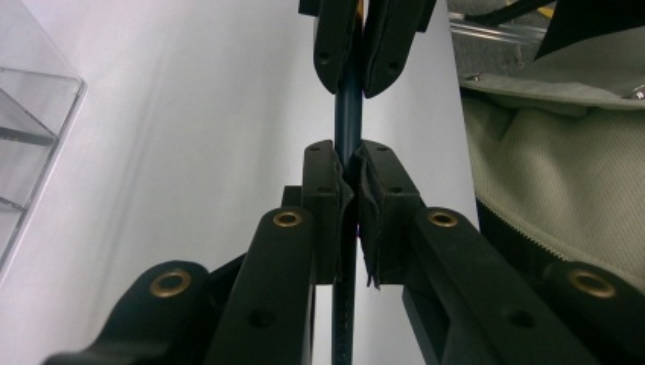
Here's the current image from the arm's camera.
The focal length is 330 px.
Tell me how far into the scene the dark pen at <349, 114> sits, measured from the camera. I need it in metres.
It's 0.091 m away.
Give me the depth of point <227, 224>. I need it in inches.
Approximately 6.9 in.
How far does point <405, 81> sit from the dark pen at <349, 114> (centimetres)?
Best guess: 15.5 cm.
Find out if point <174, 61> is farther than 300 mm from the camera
No.
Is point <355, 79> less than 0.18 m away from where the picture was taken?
Yes.
